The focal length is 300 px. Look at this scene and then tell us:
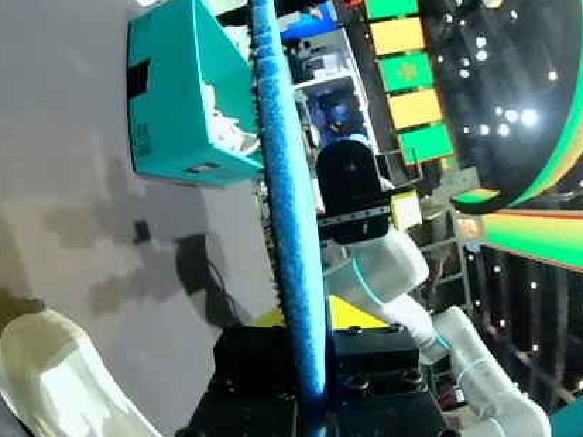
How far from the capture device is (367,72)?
20.573ft

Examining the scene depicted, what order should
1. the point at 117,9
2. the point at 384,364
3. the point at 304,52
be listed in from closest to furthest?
the point at 384,364, the point at 117,9, the point at 304,52

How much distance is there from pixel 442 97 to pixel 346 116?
2.493m

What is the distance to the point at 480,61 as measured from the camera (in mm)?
4861

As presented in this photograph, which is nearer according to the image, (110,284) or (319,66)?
(110,284)

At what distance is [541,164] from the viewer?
3.613 m

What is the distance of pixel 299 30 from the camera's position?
234.35 inches

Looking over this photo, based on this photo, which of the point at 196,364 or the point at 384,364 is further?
the point at 196,364

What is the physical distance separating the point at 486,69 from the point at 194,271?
22.495 feet

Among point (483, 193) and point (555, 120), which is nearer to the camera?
point (555, 120)

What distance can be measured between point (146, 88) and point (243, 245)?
0.505 m

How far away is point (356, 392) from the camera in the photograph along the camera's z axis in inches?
2.54

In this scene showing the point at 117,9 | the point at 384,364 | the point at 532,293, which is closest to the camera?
the point at 384,364

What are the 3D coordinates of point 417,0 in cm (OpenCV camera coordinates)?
(299.4, -539.7, 546.2)

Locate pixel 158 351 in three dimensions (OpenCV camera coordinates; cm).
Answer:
(-19.2, 19.2, 36.5)

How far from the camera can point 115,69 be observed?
1.241 feet

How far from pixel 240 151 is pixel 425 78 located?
7.257 meters

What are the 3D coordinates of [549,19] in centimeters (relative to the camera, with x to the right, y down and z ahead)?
(407.4, -313.5, 256.5)

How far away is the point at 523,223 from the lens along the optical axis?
4.435m

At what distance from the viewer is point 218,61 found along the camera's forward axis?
2.124 ft

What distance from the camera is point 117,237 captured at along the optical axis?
13.94 inches

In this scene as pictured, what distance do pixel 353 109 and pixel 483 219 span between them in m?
3.961

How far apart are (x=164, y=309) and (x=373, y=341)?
417 millimetres
